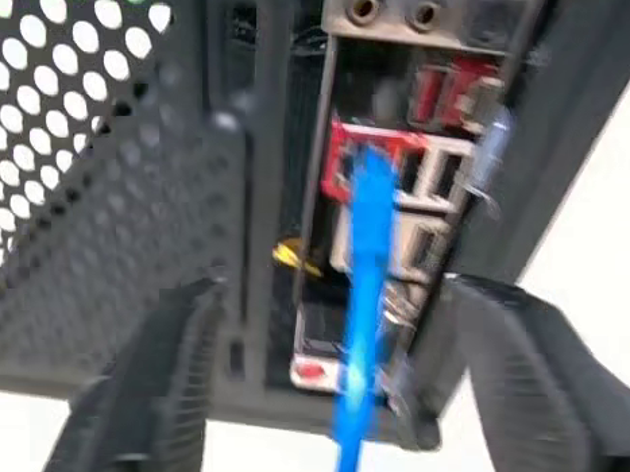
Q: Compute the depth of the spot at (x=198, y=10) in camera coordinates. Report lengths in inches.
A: 4.0
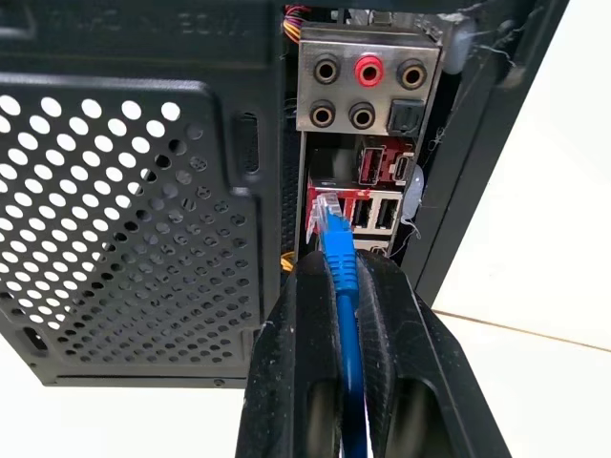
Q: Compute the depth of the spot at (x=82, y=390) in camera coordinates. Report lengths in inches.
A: 7.9
